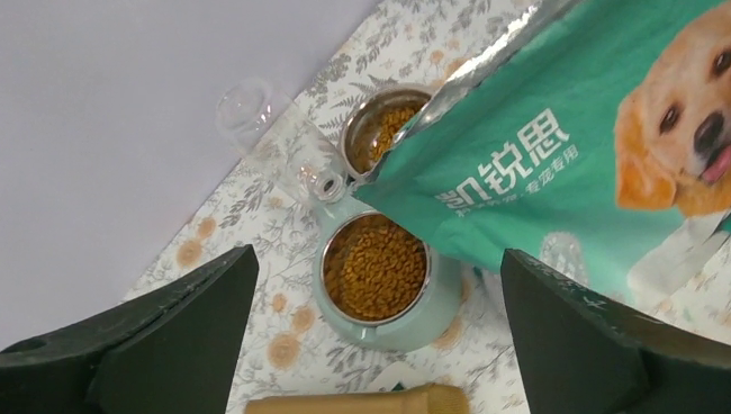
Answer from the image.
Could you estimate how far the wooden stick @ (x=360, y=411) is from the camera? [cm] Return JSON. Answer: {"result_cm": 45.9}
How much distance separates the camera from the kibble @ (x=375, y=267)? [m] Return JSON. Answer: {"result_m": 0.507}
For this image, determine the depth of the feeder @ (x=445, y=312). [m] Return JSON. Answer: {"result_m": 0.472}
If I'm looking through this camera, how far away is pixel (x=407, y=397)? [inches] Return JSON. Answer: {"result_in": 17.3}
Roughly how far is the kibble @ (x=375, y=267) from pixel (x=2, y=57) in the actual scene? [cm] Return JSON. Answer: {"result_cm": 38.8}
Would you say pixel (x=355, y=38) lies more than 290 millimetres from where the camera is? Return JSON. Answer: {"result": true}
